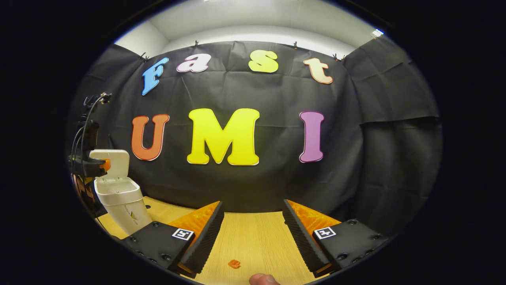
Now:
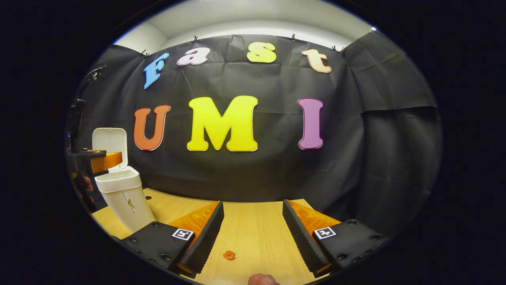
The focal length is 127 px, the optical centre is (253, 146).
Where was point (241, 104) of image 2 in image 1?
[243, 117]
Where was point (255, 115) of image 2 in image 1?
[256, 129]
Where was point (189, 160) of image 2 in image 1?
[189, 172]
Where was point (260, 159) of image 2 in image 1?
[261, 172]
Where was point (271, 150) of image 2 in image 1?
[272, 164]
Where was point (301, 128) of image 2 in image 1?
[302, 142]
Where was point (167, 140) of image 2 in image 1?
[167, 151]
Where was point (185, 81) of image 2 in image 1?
[184, 90]
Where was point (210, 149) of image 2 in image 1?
[210, 163]
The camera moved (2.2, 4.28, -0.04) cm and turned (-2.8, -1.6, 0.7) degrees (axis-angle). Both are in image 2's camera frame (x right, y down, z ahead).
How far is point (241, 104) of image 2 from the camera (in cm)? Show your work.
Same point in image 1: (243, 117)
Lens distortion: too large to triangulate
Depth ≈ 56.3 cm
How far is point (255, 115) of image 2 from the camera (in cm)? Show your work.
Same point in image 1: (256, 129)
Lens distortion: small
With the camera's turn undone = (256, 129) rotated by (2.8, 1.6, -0.7) degrees = (259, 123)
Disparity in y = 123 - 115 = 8 px, too small to triangulate
Depth ≈ 57.4 cm
